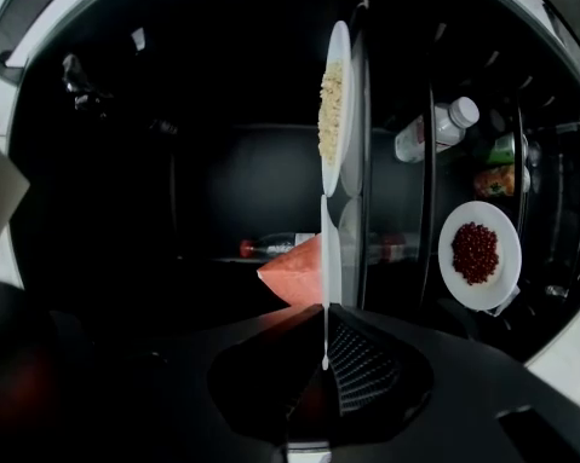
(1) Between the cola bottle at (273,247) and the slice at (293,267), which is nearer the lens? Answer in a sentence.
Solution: The nearer to the camera, of the slice at (293,267) and the cola bottle at (273,247), is the slice.
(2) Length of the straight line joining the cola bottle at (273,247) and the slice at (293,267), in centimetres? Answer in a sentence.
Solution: As the crow flies, the cola bottle at (273,247) to the slice at (293,267) is 20.2 centimetres.
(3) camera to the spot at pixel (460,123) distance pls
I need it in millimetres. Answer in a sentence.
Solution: The range from the camera to the spot at pixel (460,123) is 153 millimetres.
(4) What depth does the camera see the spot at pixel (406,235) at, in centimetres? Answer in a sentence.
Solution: The spot at pixel (406,235) appears at a camera distance of 34.1 centimetres.
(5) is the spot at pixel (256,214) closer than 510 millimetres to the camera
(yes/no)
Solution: Yes
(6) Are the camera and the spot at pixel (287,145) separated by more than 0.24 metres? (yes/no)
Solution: Yes
